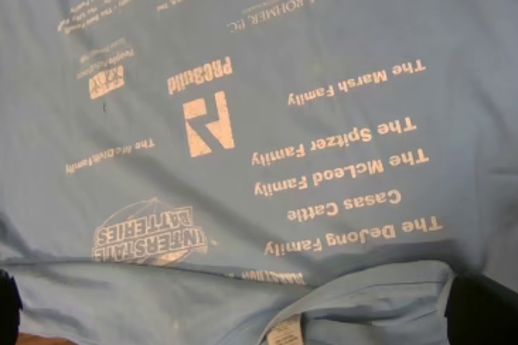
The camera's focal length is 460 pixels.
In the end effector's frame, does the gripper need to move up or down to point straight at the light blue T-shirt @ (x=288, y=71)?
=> down
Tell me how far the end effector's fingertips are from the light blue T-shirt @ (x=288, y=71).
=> 22.6 cm
